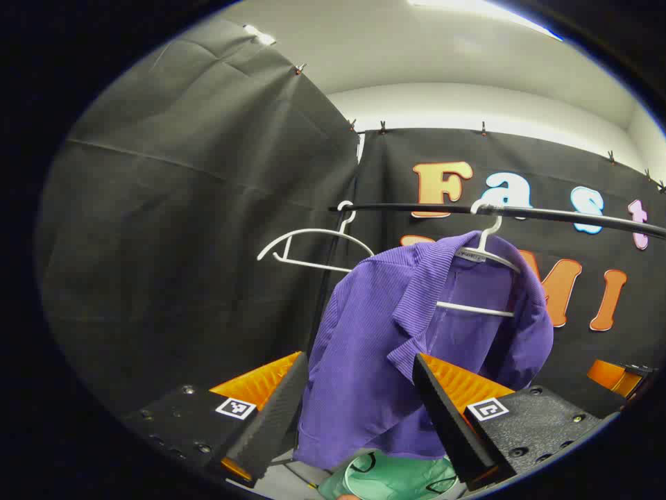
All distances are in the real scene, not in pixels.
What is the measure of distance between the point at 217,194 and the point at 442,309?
578mm

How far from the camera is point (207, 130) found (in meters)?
0.419

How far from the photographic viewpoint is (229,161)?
514 millimetres

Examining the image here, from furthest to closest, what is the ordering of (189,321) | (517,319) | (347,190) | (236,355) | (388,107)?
(388,107) → (347,190) → (236,355) → (189,321) → (517,319)

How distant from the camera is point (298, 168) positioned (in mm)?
753

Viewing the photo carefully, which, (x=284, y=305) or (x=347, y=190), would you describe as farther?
(x=347, y=190)

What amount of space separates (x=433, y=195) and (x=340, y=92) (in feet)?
7.023

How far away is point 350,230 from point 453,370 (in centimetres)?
92.5

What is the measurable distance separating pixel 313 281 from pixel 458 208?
69.0 centimetres

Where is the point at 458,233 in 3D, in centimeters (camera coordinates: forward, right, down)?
(75.5, 48.2, -7.4)

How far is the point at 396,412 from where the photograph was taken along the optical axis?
250 mm

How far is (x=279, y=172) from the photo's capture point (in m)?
0.682

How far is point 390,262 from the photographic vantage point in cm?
28.4

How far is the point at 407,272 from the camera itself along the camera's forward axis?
0.898 ft

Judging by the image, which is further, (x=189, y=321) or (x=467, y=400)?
(x=189, y=321)

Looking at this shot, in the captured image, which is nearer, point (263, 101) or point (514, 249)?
point (514, 249)

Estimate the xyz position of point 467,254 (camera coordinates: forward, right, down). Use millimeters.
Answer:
(288, 199, 7)

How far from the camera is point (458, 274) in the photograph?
11.69 inches

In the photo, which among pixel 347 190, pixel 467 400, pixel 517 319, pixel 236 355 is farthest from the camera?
pixel 347 190

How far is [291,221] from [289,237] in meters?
0.320

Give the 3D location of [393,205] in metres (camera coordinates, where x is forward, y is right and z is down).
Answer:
(0.432, 0.122, -0.105)

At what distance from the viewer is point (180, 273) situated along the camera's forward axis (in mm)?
443

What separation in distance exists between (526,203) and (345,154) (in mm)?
871
